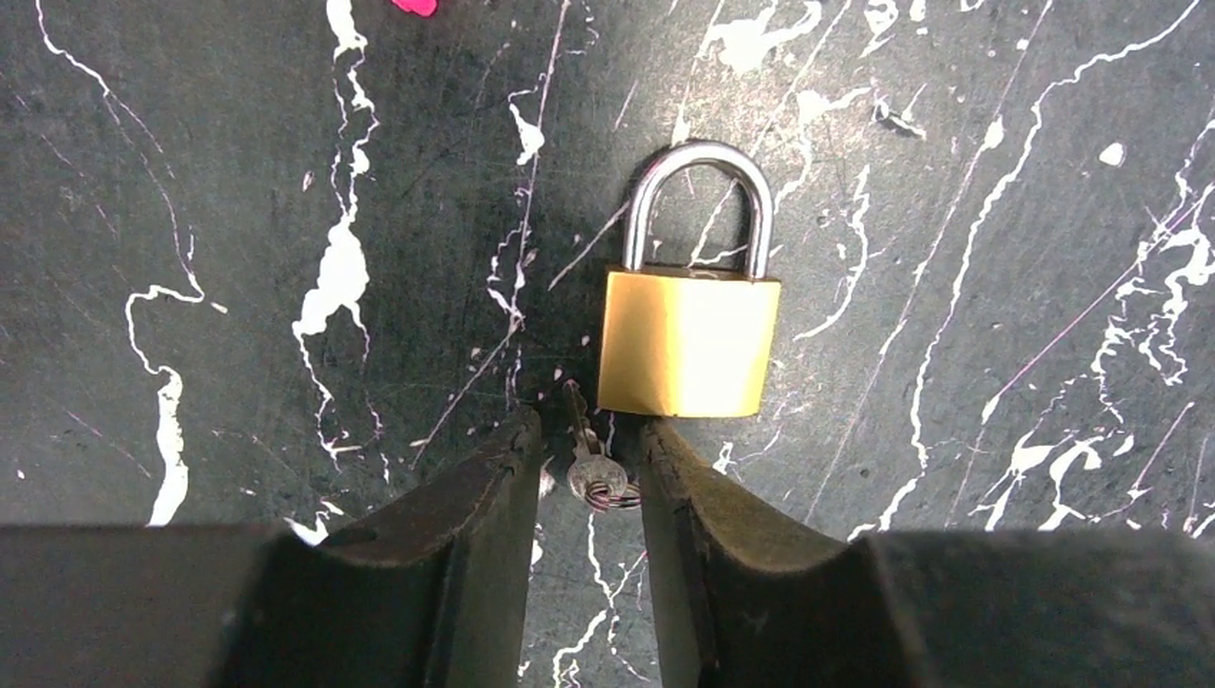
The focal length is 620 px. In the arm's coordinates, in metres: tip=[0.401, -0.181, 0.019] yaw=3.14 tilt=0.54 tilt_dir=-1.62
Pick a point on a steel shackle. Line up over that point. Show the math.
Steel shackle: at (694, 154)
Going straight down, the gripper lands at: (586, 422)
Offset right in the image ≈ 0.022 m
Offset up in the image ≈ 0.063 m
Image right, in the arm's axes = (cos(yaw), sin(yaw)) = (cos(3.14), sin(3.14)) = (-1.000, 0.002)
Image up, in the arm's axes = (-sin(yaw), cos(yaw)) = (-0.002, -1.000)
Move = offset right × image right + offset up × image up = 0.022 × (-1.000, 0.002) + 0.063 × (-0.002, -1.000) = (-0.022, -0.063) m
Goal = tip + move = (0.401, -0.181) + (-0.022, -0.063) = (0.379, -0.244) m
Length of the move = √((-0.022)² + (-0.063)²) = 0.067 m
Lined up to begin with (within 0.02 m)? 0.067 ≥ 0.02, so no
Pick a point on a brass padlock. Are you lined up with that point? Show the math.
Brass padlock: at (689, 316)
Going straight down, the gripper lands at: (586, 422)
Offset right in the image ≈ 0.022 m
Offset up in the image ≈ 0.031 m
Image right, in the arm's axes = (cos(yaw), sin(yaw)) = (cos(3.14), sin(3.14)) = (-1.000, 0.002)
Image up, in the arm's axes = (-sin(yaw), cos(yaw)) = (-0.002, -1.000)
Move = offset right × image right + offset up × image up = 0.022 × (-1.000, 0.002) + 0.031 × (-0.002, -1.000) = (-0.022, -0.031) m
Goal = tip + move = (0.401, -0.181) + (-0.022, -0.031) = (0.379, -0.212) m
Length of the move = √((-0.022)² + (-0.031)²) = 0.038 m
Lined up (within 0.02 m)? 0.038 ≥ 0.02, so no
